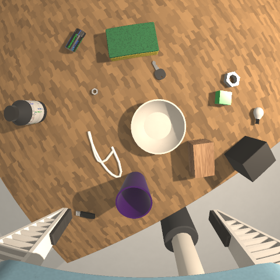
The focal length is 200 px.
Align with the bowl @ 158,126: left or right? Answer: Right
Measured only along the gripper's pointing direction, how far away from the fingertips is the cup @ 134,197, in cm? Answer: 29.4 centimetres
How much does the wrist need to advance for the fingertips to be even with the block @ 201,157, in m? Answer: 0.280 metres
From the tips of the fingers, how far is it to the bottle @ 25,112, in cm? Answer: 33.7 centimetres
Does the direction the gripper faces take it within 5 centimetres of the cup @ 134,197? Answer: No
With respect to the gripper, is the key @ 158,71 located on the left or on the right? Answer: Right
